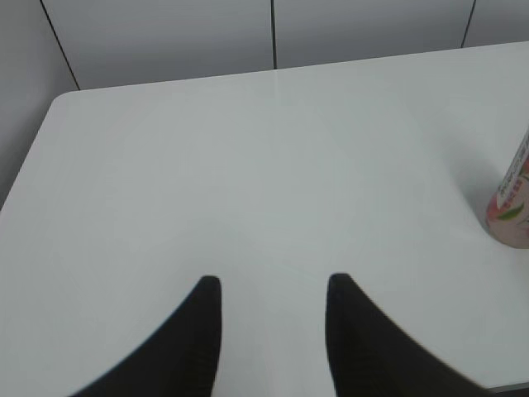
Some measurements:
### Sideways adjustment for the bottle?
Right 24.4 centimetres.

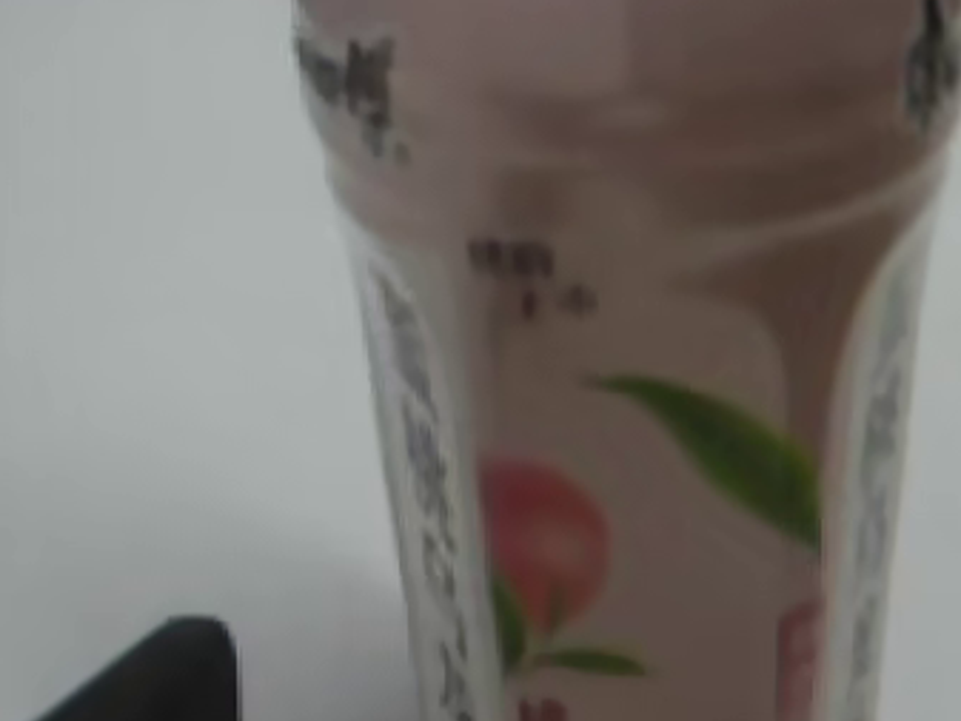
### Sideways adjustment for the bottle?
Left 0.6 centimetres.

